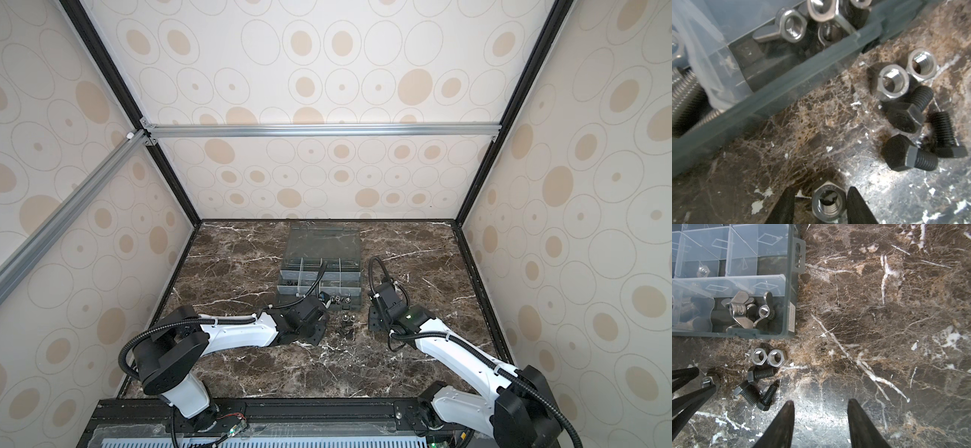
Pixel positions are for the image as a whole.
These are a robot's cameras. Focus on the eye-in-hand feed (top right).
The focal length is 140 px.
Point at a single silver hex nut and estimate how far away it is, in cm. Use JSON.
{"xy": [827, 204], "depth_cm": 10.2}
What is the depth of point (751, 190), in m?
0.105
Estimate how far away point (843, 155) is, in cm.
11.0
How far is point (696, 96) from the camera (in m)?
0.093
